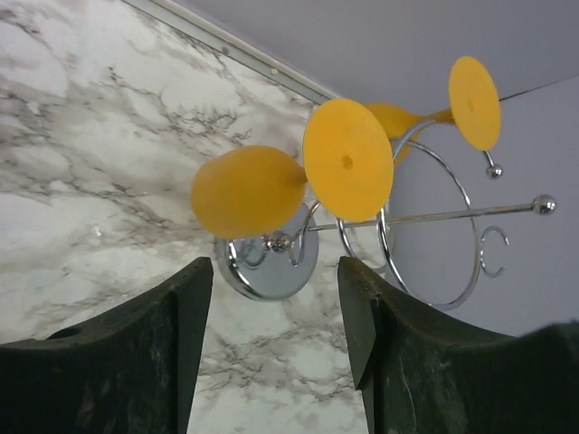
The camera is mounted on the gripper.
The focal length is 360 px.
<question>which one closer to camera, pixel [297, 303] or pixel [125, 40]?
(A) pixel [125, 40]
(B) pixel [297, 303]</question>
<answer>A</answer>
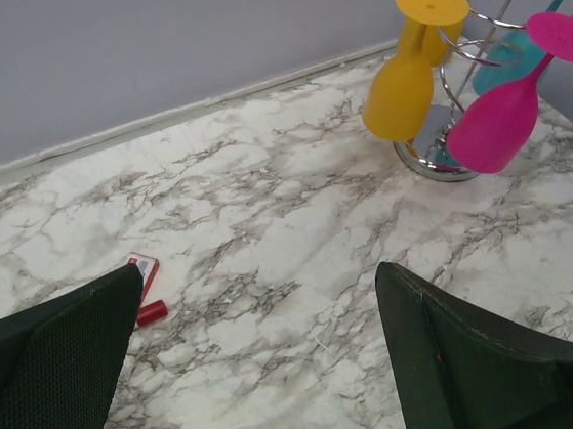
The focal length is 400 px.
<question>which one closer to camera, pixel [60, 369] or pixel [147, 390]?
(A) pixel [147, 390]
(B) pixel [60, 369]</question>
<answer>B</answer>
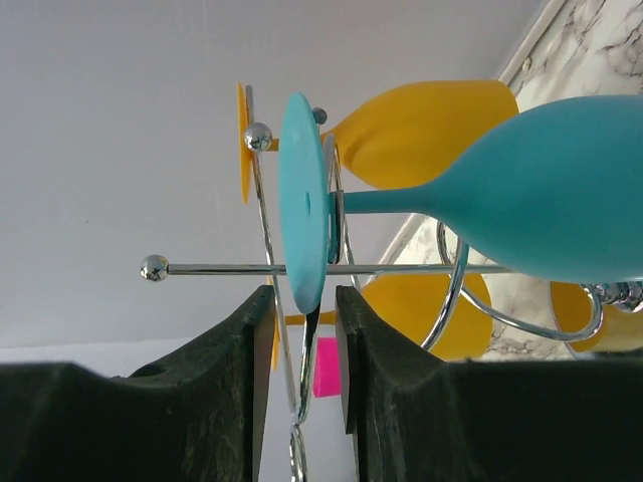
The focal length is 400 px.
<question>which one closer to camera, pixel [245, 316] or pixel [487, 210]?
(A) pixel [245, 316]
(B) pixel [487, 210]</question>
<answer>A</answer>
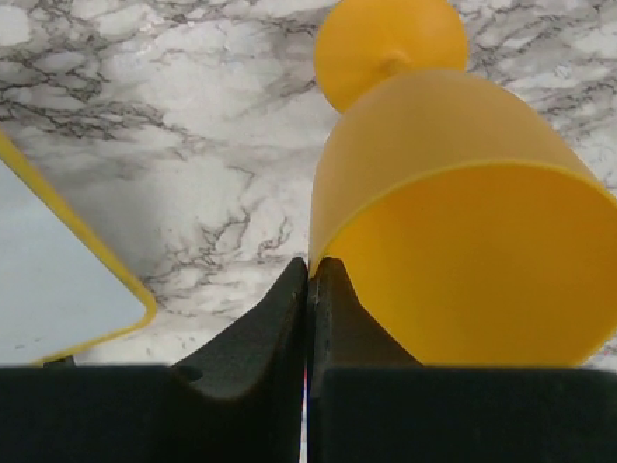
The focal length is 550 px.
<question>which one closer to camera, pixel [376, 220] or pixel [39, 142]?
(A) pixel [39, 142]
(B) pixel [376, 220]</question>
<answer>B</answer>
